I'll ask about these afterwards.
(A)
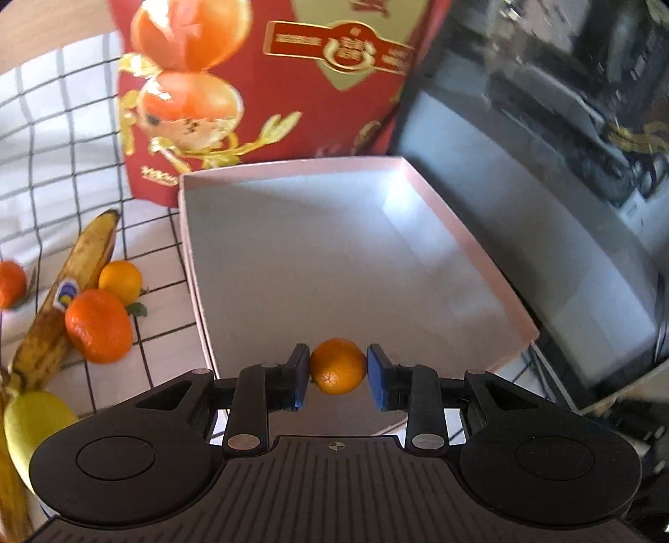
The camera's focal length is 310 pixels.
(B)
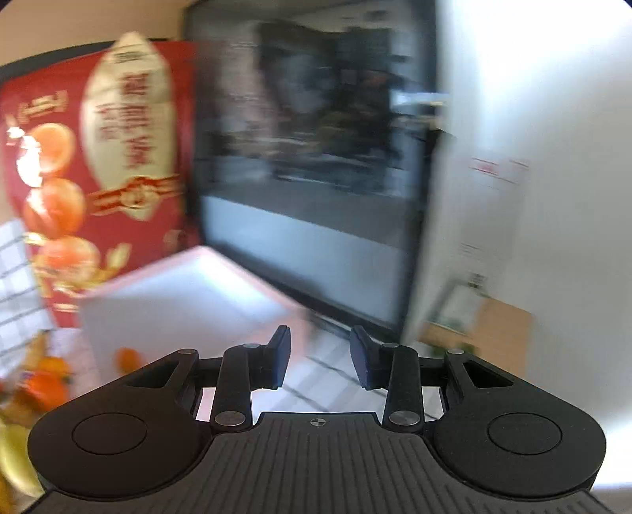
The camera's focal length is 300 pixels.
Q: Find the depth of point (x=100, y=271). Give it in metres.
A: 0.293 meters.
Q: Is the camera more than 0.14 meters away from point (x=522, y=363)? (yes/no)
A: Yes.
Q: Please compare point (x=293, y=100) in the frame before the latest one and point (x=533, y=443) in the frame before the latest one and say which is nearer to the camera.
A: Point (x=533, y=443) in the frame before the latest one.
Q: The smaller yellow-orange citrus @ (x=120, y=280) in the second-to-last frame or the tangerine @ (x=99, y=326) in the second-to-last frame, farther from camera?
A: The smaller yellow-orange citrus.
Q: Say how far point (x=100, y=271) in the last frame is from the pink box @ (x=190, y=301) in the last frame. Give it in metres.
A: 0.131 meters.
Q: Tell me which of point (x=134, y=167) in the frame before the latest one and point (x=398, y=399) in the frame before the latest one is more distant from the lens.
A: Point (x=134, y=167) in the frame before the latest one.
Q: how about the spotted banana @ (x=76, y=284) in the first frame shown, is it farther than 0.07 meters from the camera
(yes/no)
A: Yes.
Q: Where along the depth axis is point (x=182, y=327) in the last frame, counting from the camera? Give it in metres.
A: 0.326 meters.
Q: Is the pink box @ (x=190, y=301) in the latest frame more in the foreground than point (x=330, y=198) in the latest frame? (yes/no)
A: No.
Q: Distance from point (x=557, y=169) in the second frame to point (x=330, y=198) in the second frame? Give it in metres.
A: 0.301 meters.
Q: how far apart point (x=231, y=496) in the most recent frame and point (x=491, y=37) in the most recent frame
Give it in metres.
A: 0.455 meters.
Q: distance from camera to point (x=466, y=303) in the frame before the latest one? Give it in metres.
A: 0.237 meters.
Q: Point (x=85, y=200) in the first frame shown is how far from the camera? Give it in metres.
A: 0.216 meters.
